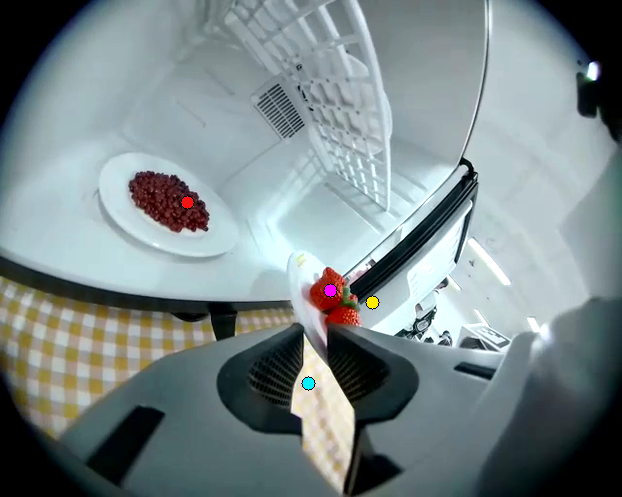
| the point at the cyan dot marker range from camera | 17 centimeters |
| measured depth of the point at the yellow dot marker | 27 centimeters |
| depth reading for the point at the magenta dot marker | 14 centimeters |
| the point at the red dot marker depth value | 12 centimeters |
